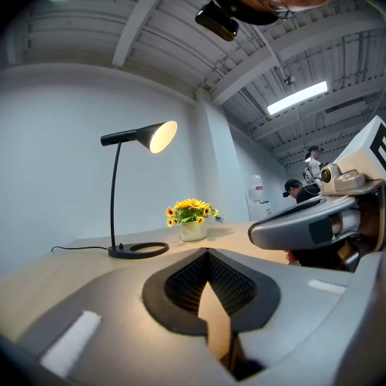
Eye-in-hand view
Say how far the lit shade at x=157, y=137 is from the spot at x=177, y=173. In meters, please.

0.960 m

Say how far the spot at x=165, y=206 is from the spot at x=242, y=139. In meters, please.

3.630 m

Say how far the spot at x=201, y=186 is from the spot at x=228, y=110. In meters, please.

3.160 m

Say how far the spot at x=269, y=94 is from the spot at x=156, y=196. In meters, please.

4.138 m

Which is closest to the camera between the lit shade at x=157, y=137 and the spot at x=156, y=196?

the lit shade at x=157, y=137

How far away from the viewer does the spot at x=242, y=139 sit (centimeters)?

346.6 cm

